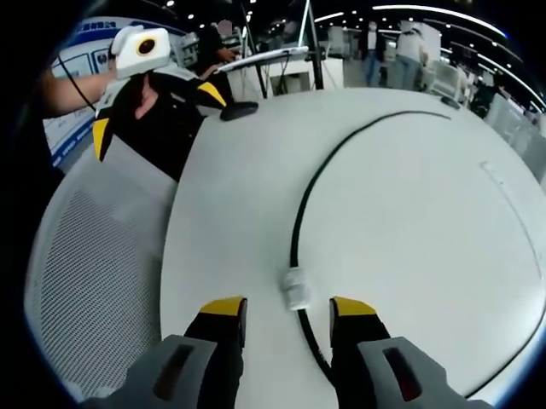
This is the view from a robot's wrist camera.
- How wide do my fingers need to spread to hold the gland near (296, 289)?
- 0.017 metres
